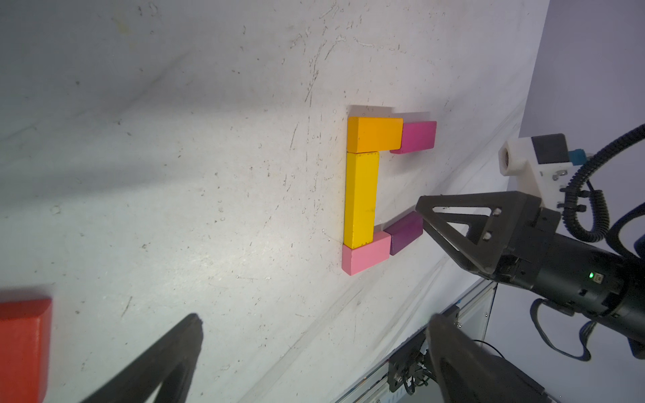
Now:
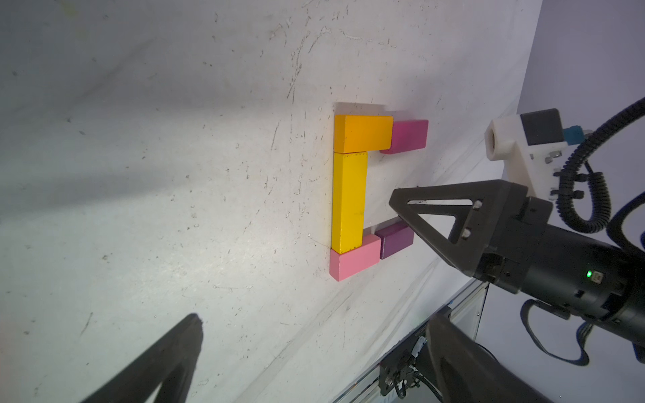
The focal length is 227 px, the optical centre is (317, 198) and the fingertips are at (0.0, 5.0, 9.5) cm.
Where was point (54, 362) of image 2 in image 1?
[99, 339]
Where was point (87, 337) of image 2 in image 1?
[126, 319]
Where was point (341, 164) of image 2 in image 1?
[353, 163]
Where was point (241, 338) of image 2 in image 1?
[260, 326]
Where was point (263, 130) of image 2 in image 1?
[283, 131]
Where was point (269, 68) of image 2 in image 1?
[290, 74]
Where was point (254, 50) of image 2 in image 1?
[276, 58]
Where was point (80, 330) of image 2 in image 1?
[121, 312]
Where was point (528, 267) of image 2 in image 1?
[539, 268]
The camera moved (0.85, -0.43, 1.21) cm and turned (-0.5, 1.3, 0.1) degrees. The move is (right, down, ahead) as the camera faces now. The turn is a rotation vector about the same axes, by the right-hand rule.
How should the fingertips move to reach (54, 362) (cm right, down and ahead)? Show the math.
In image 1: (99, 339)
Lens distortion: small
With the camera's turn undone = (99, 339) rotated by (0.5, -1.3, -0.1) degrees = (90, 340)
Shift in x = 90 - 54 = 36 px
Pixels from centre = 90 - 317 = -227 px
Depth = (focal length × move right - pixels from centre × move ahead) / shift = (227 × 0.85 - (-227) × 1.21) / 36 = (192.95 - (-274.67)) / 36 = 467.62 / 36 = 13.0 cm
Right of the camera ≈ -15.2 cm
Down from the camera ≈ 8.8 cm
From the fingertips = (right, down, depth) - fingertips = (-15.2, 8.8, 13.0) - (0.0, 5.0, 9.5) = (-15.2, 3.8, 3.5) cm
Is that point where the fingertips would close? no
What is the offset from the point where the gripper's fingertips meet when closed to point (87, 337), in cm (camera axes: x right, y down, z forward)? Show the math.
In image 1: (126, 319)
Lens distortion: small
With the camera's turn undone = (126, 319) rotated by (0.5, -1.3, -0.1) degrees = (118, 319)
Shift in x = 118 - 87 = 31 px
Pixels from centre = 118 - 317 = -199 px
Depth = (focal length × move right - pixels from centre × move ahead) / shift = (227 × 0.85 - (-199) × 1.21) / 31 = (192.95 - (-240.79)) / 31 = 433.74 / 31 = 14.0 cm
Right of the camera ≈ -14.3 cm
Down from the camera ≈ 8.1 cm
From the fingertips = (right, down, depth) - fingertips = (-14.3, 8.1, 14.0) - (0.0, 5.0, 9.5) = (-14.3, 3.1, 4.5) cm
Is that point where the fingertips would close? no
